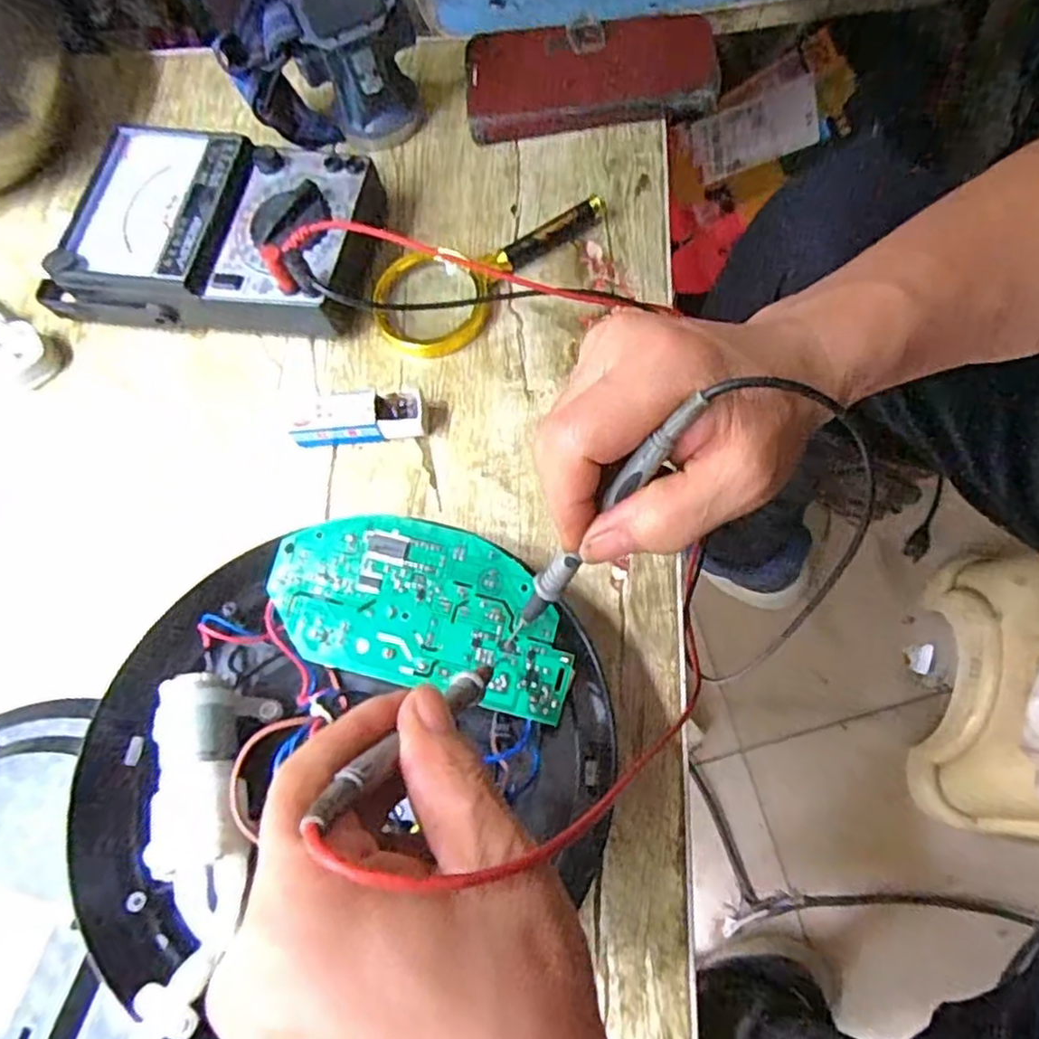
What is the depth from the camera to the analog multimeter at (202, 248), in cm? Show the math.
Edge pixels: (67, 224), (374, 252)
Actual span across the line of sight ~ 18.5 cm
Apparent span = sqrt((374 - 67)**2 + (252 - 224)**2) = 308 px
Focal length ~ 700 px
Depth = focal length * actual span / apparent span = 700 * 18.5 / 308 = 42.0 cm
